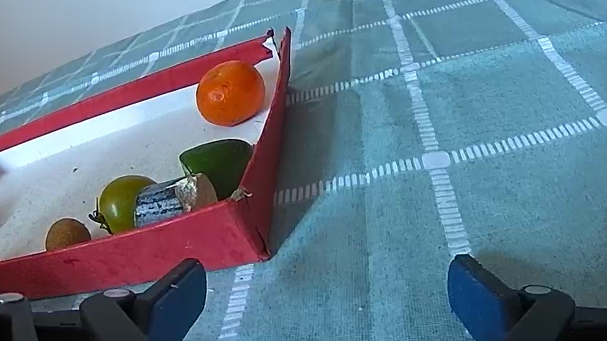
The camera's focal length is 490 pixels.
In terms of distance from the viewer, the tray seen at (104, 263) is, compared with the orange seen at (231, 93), closer.
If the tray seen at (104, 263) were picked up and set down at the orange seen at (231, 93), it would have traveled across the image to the right.
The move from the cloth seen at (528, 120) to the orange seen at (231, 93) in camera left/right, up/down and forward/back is 160 millimetres to the left, 21 millimetres up and 72 millimetres forward.
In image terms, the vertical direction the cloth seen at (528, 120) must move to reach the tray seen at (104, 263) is down.
